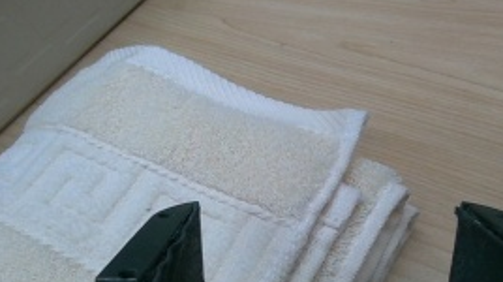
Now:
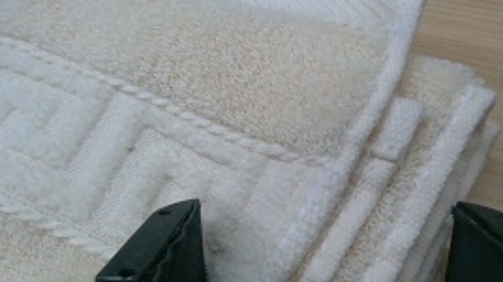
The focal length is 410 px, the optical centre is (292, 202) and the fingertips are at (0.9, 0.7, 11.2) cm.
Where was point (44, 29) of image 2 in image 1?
[98, 124]
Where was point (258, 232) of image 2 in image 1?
[241, 272]
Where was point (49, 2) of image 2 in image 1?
[104, 105]
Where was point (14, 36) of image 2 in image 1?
[77, 128]
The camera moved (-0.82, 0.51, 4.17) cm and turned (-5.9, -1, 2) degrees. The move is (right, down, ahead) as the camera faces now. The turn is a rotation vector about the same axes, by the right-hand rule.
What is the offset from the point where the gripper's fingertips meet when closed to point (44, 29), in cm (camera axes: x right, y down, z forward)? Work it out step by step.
Same point in image 1: (98, 124)
Lens distortion: small
With the camera's turn undone = (98, 124) rotated by (5.9, 1, -2) degrees = (99, 87)
Shift in y = 87 - 29 = 58 px
Pixels from centre = 87 - 202 = -115 px
Depth = (focal length * move down - pixels from centre * move ahead) / shift = (410 * 0.51 - (-115) * 4.17) / 58 = (209.1 - (-479.55)) / 58 = 688.65 / 58 = 11.9 cm
Right of the camera = (x - centre x) * depth / focal length = (44 - 292) * 11.9 / 410 = -7.2 cm
Down from the camera = (y - centre y) * depth / focal length = (29 - 202) * 11.9 / 410 = -5.0 cm
From the fingertips = (right, down, depth) - fingertips = (-7.2, -5.0, 11.9) - (0.9, 0.7, 11.2) = (-8.1, -5.7, 0.7) cm
Would closing now pinch that exact spot? no
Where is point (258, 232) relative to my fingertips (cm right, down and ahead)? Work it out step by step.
Same point in image 1: (241, 272)
Lens distortion: small
With the camera's turn undone = (241, 272) rotated by (5.9, 1, -2) degrees = (251, 231)
Shift in x = 251 - 258 = -7 px, too small to triangulate
Depth by eye ≈ 8.7 cm
Right of the camera = (x - centre x) * depth / focal length = (258 - 292) * 8.7 / 410 = -0.7 cm
Down from the camera = (y - centre y) * depth / focal length = (232 - 202) * 8.7 / 410 = 0.6 cm
From the fingertips = (right, down, depth) - fingertips = (-0.7, 0.6, 8.7) - (0.9, 0.7, 11.2) = (-1.6, -0.1, -2.5) cm
Would closing now pinch that exact spot? yes
